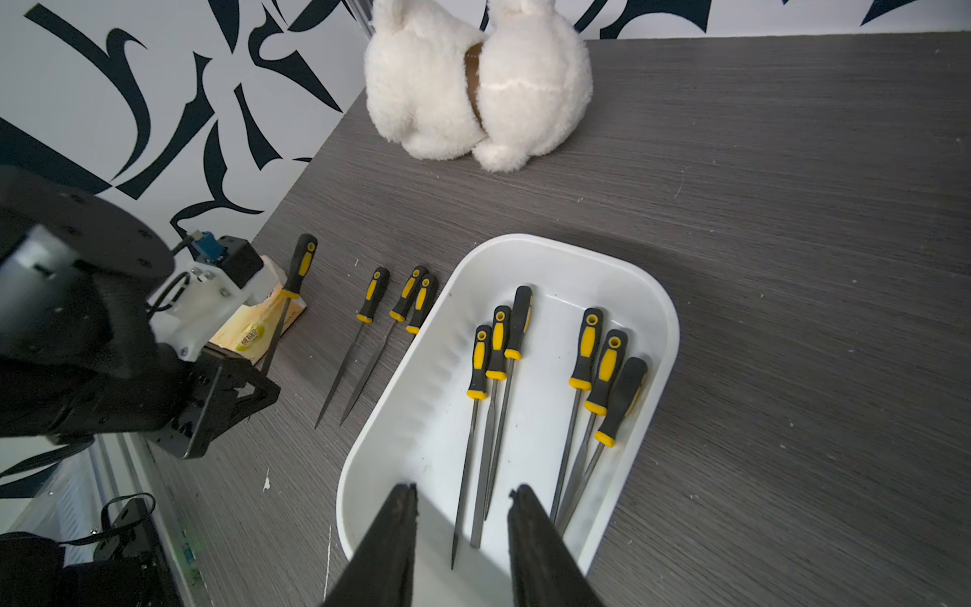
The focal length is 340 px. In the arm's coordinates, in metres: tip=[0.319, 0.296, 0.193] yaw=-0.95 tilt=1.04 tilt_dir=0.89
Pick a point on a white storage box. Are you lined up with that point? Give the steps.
White storage box: at (525, 245)
Where the gripper would land if lowered vertically: (571, 510)
Error right in the picture ≈ -0.003 m
Error up in the picture ≈ 0.168 m
Picture right, in the arm's axes = (cos(yaw), sin(yaw)) = (cos(-0.95), sin(-0.95)) = (0.582, -0.813)
Picture up, in the arm's axes = (-sin(yaw), cos(yaw)) = (0.813, 0.582)
Move = error right × picture right + error up × picture up = -0.003 × (0.582, -0.813) + 0.168 × (0.813, 0.582) = (0.135, 0.100) m
Target = tip + move = (0.319, 0.296) + (0.135, 0.100) = (0.454, 0.396) m
Length of the move = √(0.135² + 0.100²) = 0.168 m
Lined up (within 0.02 m)? 0.168 ≥ 0.02, so no
